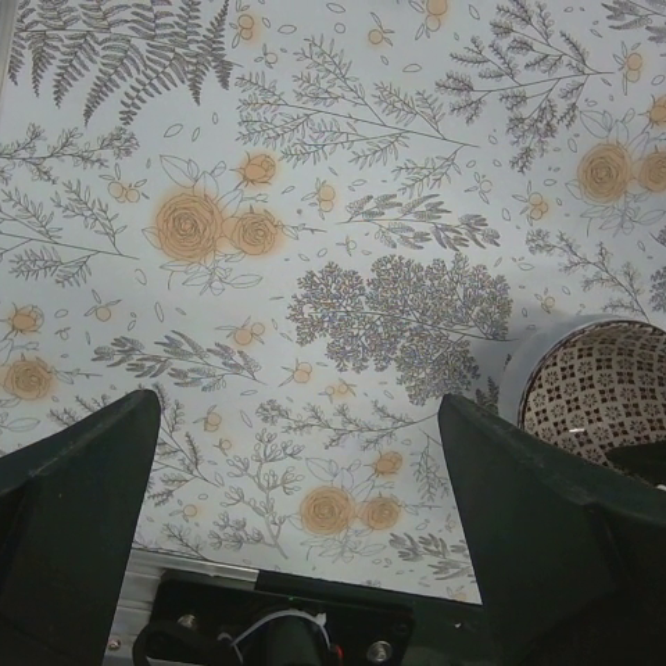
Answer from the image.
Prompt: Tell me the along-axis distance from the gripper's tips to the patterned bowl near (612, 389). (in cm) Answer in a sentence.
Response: The along-axis distance from the fingertips to the patterned bowl near (612, 389) works out to 12.5 centimeters.

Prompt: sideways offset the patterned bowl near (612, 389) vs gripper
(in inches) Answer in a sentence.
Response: Compared with the fingertips, the patterned bowl near (612, 389) sits off to the side by 8.2 inches right.

